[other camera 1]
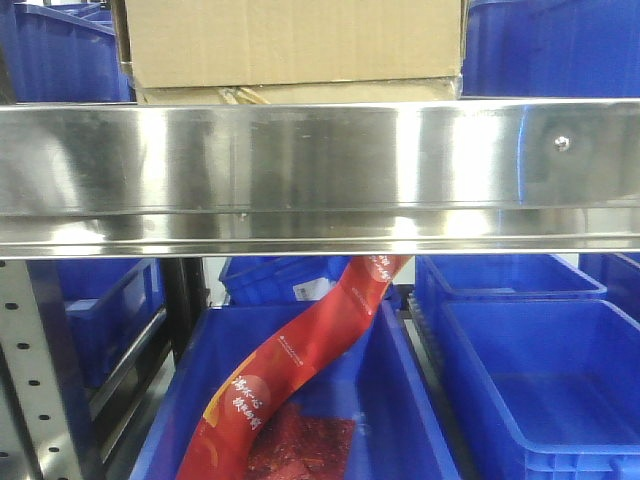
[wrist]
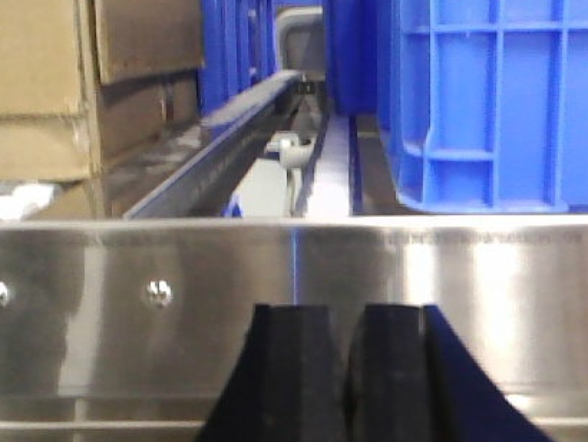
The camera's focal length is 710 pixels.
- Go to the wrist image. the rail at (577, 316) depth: 25.1 cm
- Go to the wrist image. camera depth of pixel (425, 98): 29.6 cm
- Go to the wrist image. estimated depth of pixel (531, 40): 27.5 cm
